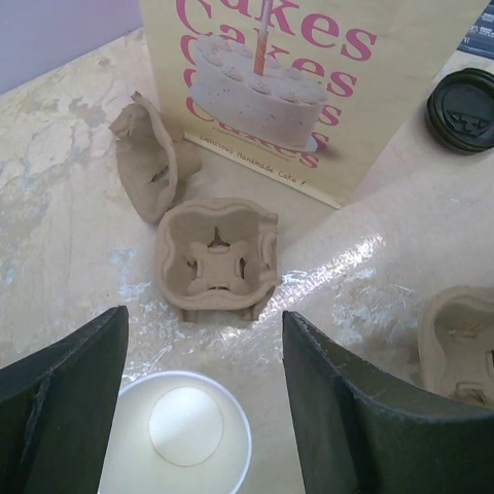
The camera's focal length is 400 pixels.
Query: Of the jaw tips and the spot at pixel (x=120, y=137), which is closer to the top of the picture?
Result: the spot at pixel (x=120, y=137)
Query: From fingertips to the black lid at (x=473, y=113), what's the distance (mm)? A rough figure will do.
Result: around 431 millimetres
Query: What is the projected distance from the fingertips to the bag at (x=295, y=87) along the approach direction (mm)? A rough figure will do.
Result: around 194 millimetres
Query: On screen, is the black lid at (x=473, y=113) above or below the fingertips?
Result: above
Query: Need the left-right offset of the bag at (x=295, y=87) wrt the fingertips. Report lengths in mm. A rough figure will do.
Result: right by 59 millimetres
